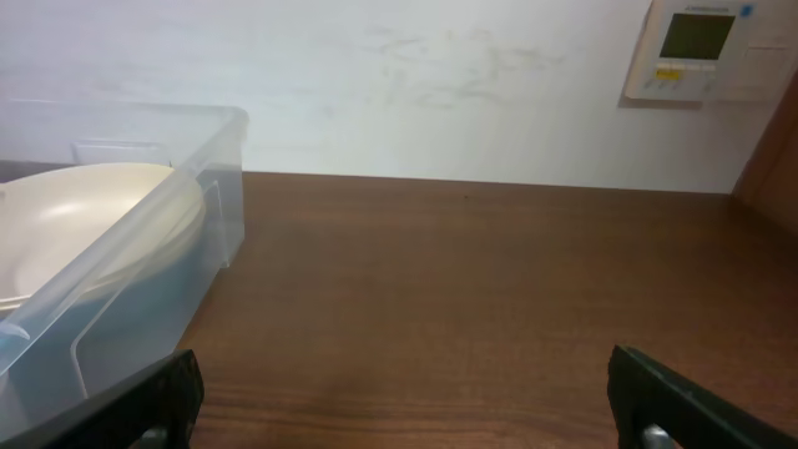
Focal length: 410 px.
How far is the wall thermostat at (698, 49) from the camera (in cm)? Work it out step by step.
Actual size ≈ 14.4 cm
Edge pixels: (637, 47), (744, 52)
Size in pixels = √((744 − 637)² + (52 − 47)²) = 107 px
Distance from the camera = focal length × actual size / size in pixels = 410 × 14.4 / 107 = 55.2 cm
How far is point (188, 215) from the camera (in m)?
0.30
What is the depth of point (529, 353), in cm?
32.7
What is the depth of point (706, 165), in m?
0.61
